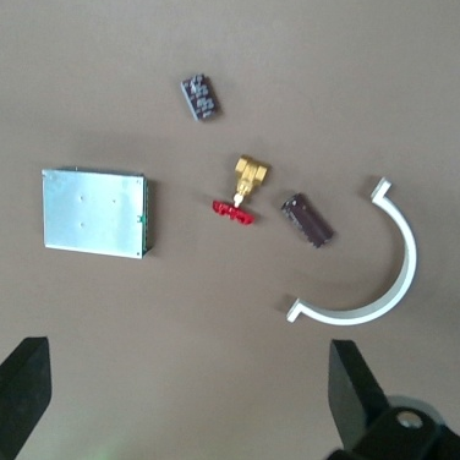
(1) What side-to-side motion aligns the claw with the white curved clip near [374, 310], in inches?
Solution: right by 7.4 inches
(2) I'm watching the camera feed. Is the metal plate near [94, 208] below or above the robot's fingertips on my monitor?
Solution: above
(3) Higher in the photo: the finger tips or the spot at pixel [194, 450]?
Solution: the finger tips
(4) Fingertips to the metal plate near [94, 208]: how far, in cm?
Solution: roughly 42.9 centimeters
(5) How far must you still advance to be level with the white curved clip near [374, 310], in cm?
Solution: roughly 37.2 centimeters
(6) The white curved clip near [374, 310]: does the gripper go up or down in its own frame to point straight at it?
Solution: down
